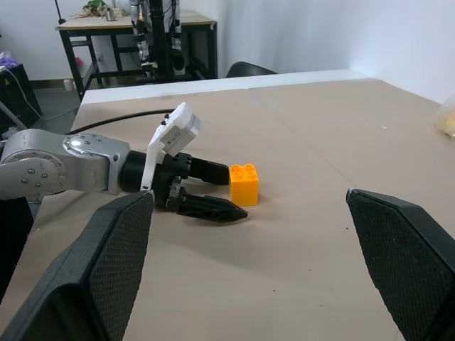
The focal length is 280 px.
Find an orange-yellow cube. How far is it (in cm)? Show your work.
Position in the image: (243, 183)
Edges: (229, 185), (258, 185)
Apparent span = 258 - 229 = 29 px
Actual span: about 3.1 cm
Distance from the camera = focal length * actual span / apparent span = 280 * 3.1 / 29 = 29.9 cm
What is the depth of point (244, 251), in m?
0.27
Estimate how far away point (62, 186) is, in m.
0.27
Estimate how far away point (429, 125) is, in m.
0.52
